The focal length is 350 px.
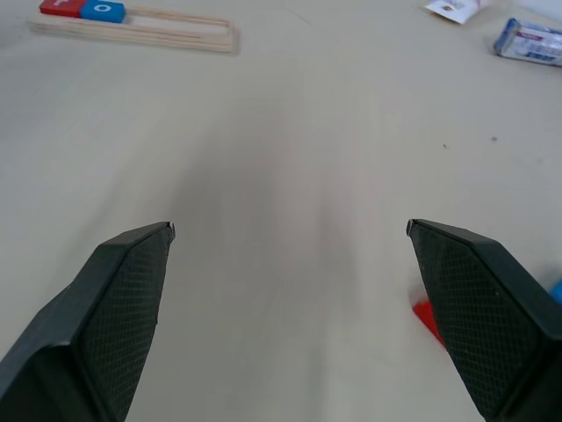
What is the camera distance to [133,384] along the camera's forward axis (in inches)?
2.83

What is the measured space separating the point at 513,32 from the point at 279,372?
451mm

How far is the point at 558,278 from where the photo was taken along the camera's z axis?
186mm

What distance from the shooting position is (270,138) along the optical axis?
0.785ft

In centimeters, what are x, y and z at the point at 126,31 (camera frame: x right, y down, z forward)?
(-13.7, -16.4, 31.4)

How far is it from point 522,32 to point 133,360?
494 millimetres

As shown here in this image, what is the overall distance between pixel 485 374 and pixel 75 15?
1.273 feet

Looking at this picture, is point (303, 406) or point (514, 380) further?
point (303, 406)

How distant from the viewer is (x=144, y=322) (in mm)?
78

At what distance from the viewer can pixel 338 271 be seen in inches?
6.90

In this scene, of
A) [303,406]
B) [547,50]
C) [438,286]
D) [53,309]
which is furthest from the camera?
[547,50]

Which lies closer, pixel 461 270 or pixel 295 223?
pixel 461 270

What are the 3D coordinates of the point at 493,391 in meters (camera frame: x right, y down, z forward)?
(0.042, 0.035, 0.065)

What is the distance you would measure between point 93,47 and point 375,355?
0.320m

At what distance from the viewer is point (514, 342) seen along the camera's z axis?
60mm

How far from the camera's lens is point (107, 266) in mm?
67

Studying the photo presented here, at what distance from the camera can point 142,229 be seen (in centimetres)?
9.2

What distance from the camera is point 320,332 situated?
153 mm

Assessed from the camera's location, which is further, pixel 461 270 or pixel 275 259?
pixel 275 259

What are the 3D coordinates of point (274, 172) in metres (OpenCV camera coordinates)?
(-0.001, -0.024, 0.217)

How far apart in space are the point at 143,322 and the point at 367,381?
0.338 ft

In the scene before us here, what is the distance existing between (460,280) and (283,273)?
0.102m

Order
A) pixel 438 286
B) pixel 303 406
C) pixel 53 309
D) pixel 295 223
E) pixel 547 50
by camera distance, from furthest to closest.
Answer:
pixel 547 50 > pixel 295 223 > pixel 303 406 > pixel 438 286 > pixel 53 309
